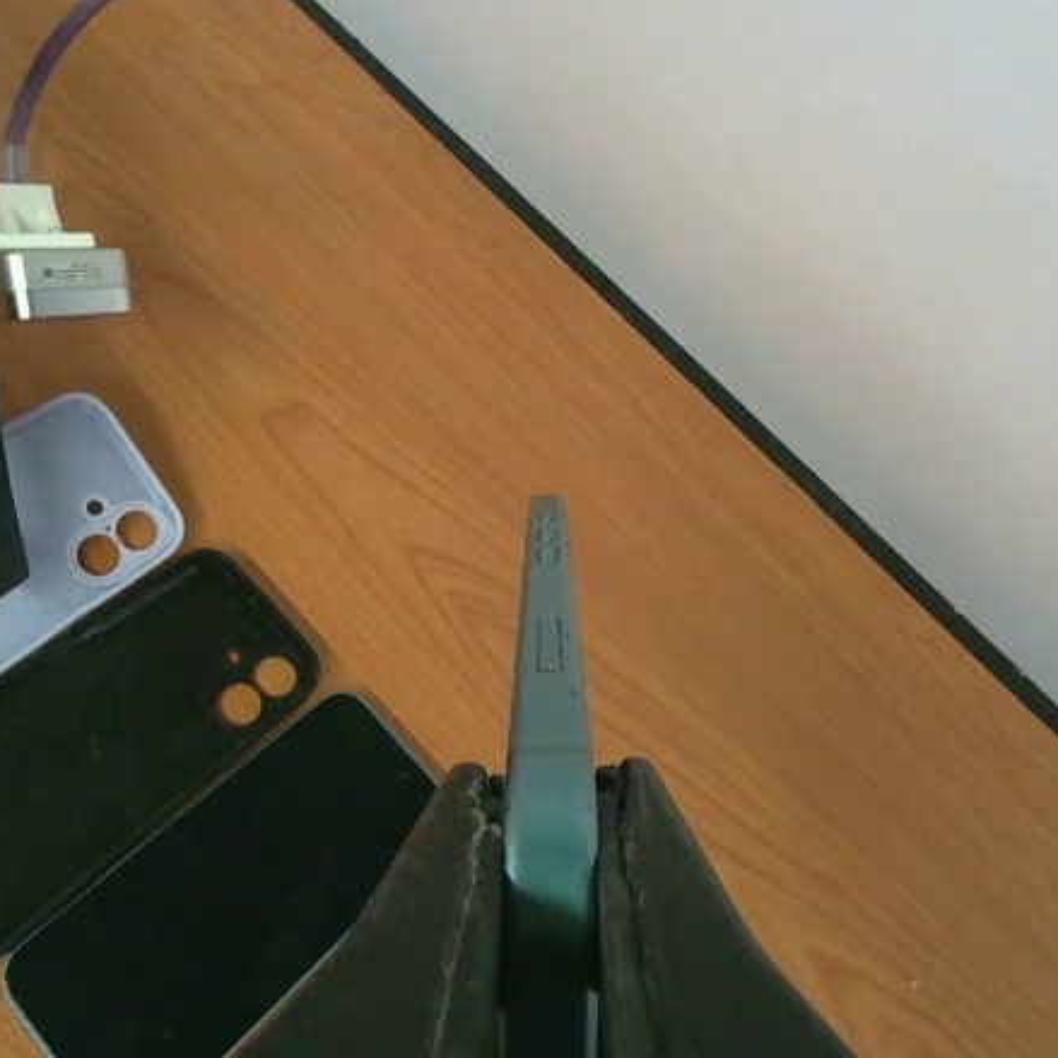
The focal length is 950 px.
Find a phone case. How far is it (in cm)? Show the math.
Position in the image: (18, 798)
Edge pixels: (16, 667), (150, 831)
Apparent size = sqrt((150 - 16)**2 + (831 - 667)**2) = 212 px
True size ~ 7.7 cm
Distance from the camera = focal length * true size / apparent size = 950 * 7.7 / 212 = 34.5 cm
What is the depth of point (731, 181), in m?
0.488
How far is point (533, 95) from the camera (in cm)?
54.4
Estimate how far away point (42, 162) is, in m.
0.461
